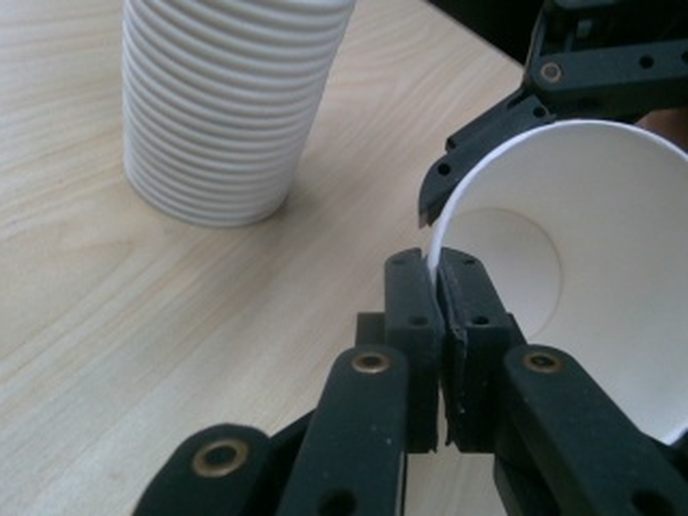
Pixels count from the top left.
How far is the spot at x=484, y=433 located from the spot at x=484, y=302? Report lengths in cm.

about 2.2cm

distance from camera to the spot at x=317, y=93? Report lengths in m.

about 0.180m

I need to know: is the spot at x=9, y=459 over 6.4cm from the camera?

yes

